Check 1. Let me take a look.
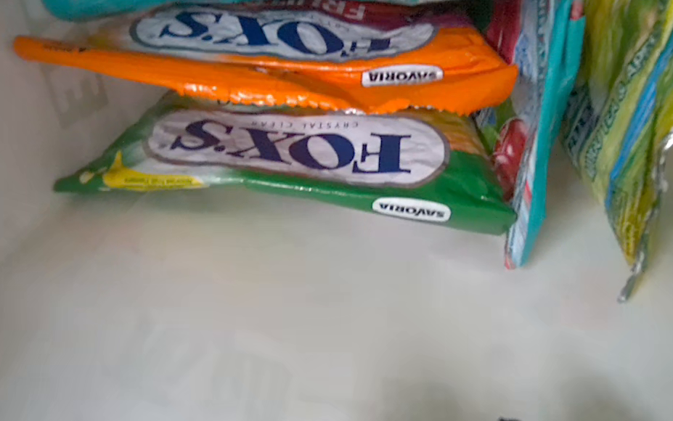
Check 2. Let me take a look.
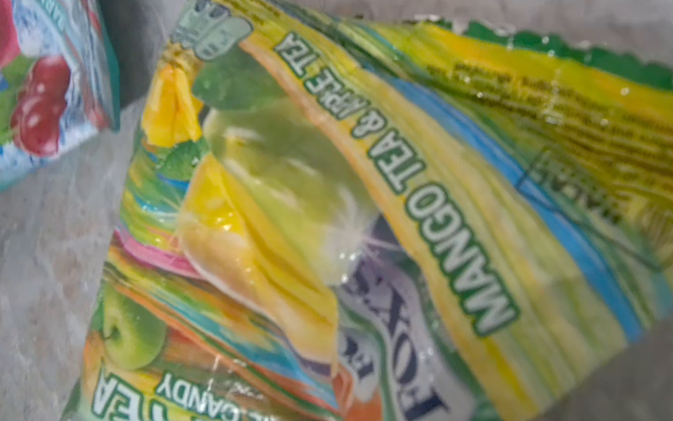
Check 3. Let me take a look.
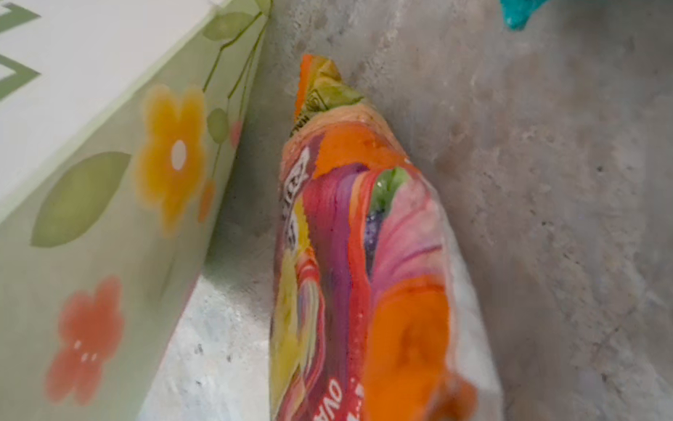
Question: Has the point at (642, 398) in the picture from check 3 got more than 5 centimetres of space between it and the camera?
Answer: Yes

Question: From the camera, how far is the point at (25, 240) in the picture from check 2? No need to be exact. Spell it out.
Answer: Twenty-two centimetres

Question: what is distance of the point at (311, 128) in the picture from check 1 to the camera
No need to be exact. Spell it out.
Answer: Nineteen centimetres

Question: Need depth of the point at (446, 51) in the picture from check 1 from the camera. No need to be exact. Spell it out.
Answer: Seventeen centimetres

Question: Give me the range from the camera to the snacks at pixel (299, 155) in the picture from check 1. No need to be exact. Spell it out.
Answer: Eighteen centimetres

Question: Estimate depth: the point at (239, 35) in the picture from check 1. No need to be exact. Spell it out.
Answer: Nineteen centimetres

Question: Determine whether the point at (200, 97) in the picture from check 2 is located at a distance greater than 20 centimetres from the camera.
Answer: No

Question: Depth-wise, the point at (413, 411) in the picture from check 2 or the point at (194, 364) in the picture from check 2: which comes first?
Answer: The point at (413, 411) in the picture from check 2

